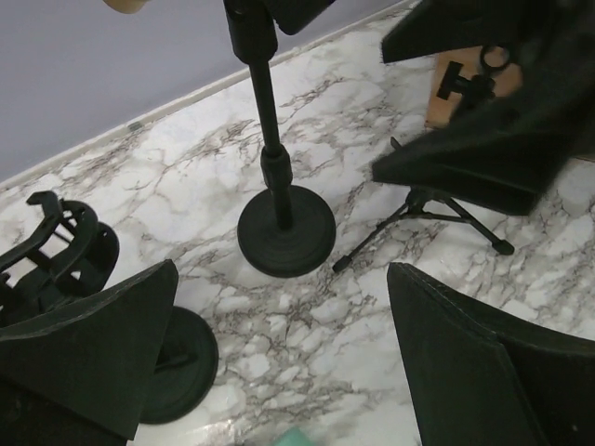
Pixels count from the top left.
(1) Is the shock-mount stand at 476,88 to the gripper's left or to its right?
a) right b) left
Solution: a
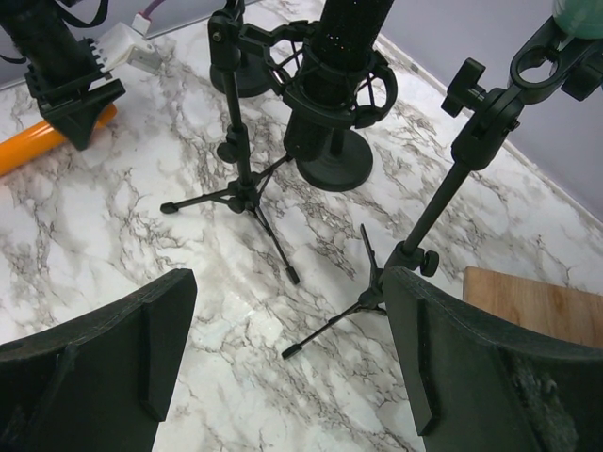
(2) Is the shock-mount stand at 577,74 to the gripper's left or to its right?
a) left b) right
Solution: b
